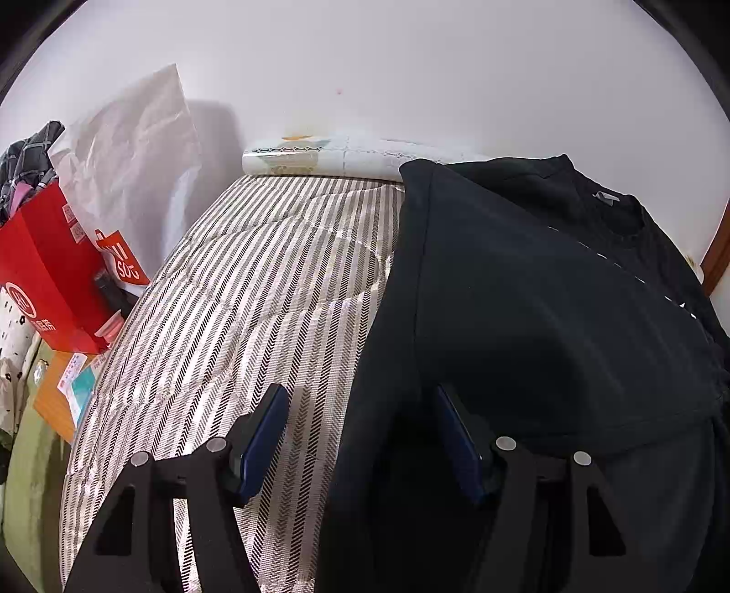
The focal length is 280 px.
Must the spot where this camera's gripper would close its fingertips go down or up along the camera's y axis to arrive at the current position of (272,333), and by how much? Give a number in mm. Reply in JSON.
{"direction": "up", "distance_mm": 25}

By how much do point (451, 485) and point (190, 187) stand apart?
36.7cm

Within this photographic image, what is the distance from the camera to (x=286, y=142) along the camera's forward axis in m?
0.255

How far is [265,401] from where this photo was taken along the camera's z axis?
100 millimetres

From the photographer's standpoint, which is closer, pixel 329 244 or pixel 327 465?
pixel 327 465

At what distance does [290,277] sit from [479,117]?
10.96 inches

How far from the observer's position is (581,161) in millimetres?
244

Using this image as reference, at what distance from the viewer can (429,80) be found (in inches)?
8.70

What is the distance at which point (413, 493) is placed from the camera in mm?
92

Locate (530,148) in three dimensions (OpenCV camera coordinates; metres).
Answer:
(0.206, -0.205, 0.254)

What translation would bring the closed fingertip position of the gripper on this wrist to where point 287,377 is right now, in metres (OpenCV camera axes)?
(-0.037, -0.004, 0.004)

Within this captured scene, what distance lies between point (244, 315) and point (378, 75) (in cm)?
28.6

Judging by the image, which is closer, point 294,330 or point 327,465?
point 327,465

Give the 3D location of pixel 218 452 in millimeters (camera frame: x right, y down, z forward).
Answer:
(-42, 40, 68)

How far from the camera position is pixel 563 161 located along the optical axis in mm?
235

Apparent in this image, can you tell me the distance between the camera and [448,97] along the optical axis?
0.233 m

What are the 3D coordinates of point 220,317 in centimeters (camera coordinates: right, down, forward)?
(-8.6, 0.1, 15.6)

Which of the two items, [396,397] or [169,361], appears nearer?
[396,397]

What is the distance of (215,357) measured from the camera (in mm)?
139

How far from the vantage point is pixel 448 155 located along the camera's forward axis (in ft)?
0.843

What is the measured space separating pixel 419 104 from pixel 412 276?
0.235 metres

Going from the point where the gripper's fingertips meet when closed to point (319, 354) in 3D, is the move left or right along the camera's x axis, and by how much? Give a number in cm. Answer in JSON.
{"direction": "left", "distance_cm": 2.2}

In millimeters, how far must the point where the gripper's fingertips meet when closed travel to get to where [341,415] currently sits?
16

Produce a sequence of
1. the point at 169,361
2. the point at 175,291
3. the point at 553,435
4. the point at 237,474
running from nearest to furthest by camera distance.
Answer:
the point at 237,474 < the point at 553,435 < the point at 169,361 < the point at 175,291

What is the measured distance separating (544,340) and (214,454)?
0.509 ft

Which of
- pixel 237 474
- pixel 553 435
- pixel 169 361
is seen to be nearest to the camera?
pixel 237 474
